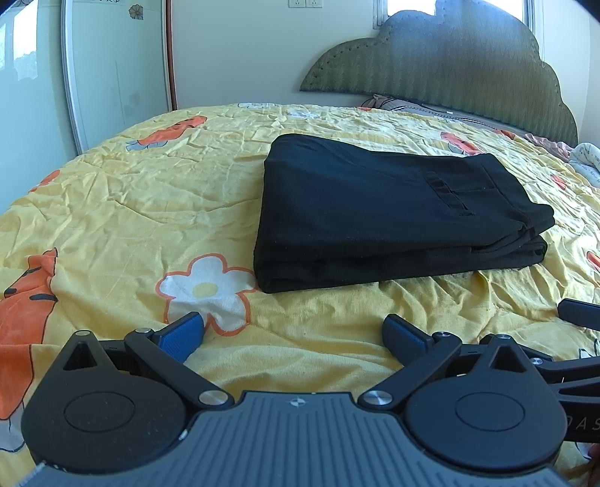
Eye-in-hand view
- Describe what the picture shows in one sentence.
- A two-fingered gripper with blue-padded tips faces a folded black cloth lying on a bed with a yellow printed cover and a scalloped headboard behind it.
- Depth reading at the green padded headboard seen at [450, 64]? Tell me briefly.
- 43.5 inches, roughly.
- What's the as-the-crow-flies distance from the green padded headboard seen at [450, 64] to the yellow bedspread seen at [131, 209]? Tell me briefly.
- That's roughly 65.1 inches.
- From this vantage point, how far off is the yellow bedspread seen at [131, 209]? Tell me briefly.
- Its depth is about 9.5 inches.
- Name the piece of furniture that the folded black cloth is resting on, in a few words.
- A bed
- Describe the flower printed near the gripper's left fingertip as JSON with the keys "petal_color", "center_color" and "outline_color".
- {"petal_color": "white", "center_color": "yellow", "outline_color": "orange-red"}
